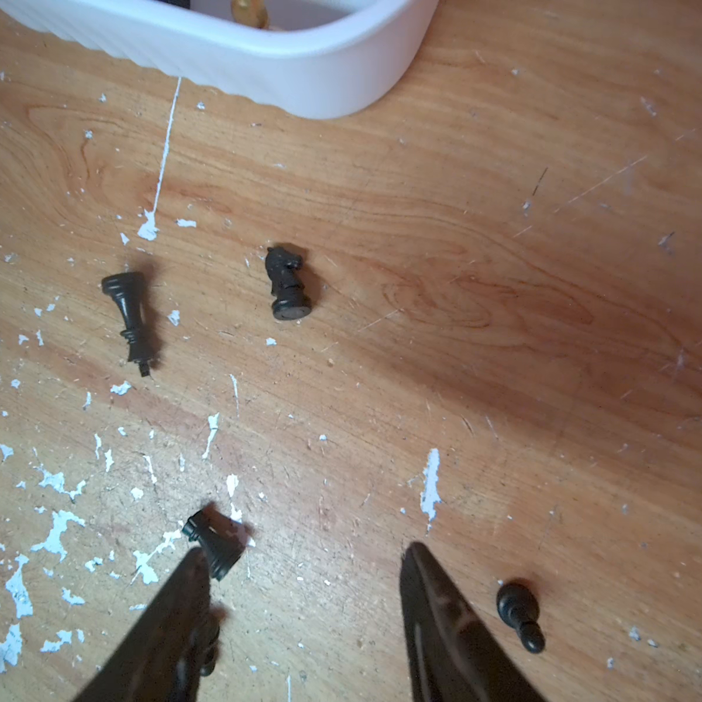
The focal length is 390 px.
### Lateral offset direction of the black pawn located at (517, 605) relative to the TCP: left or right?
Right.

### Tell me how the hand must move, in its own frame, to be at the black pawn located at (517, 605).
Right 82 millimetres, then down 69 millimetres, then forward 34 millimetres.

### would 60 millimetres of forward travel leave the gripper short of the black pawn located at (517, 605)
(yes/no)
No.

